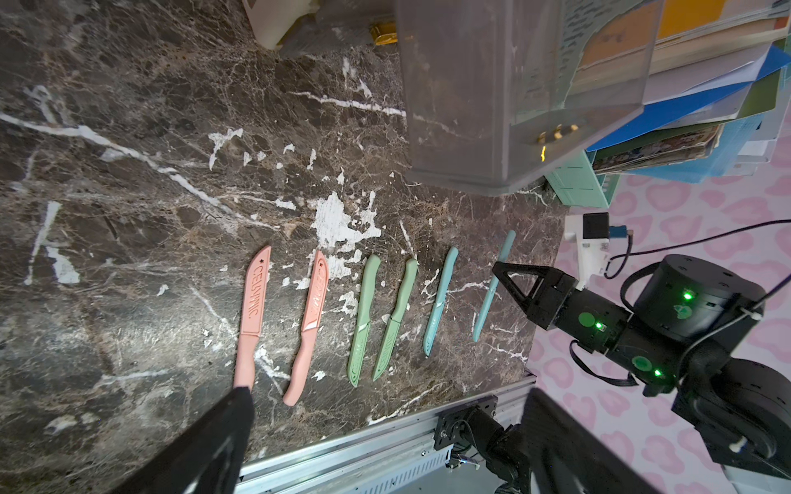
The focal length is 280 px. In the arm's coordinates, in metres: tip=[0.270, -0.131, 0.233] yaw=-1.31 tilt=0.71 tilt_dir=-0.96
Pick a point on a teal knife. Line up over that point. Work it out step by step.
Teal knife: pixel (451, 256)
Going straight down, the gripper lands at: (240, 258)
Offset right in the image ≈ 0.291 m
Offset up in the image ≈ -0.047 m
Image right, in the arm's axes = (cos(yaw), sin(yaw)) = (cos(-1.31), sin(-1.31)) = (0.258, -0.966)
Image up, in the arm's axes = (-sin(yaw), cos(yaw)) = (0.966, 0.258)
Move = offset right * image right + offset up * image up = 0.291 * (0.258, -0.966) + (-0.047) * (0.966, 0.258) = (0.030, -0.293) m
New position = tip + move = (0.270, -0.131) + (0.030, -0.293) = (0.300, -0.424) m
Length of the move = sqrt(0.030^2 + (-0.293)^2) = 0.295 m
Already lined up (within 0.02 m)? 0.295 >= 0.02, so no
